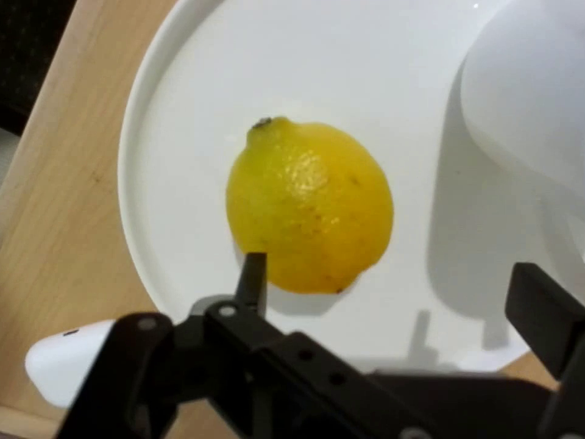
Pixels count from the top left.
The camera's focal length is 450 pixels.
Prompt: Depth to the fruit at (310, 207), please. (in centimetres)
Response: 16.9

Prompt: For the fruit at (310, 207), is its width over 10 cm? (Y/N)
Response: N

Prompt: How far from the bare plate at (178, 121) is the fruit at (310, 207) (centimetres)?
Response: 9.1

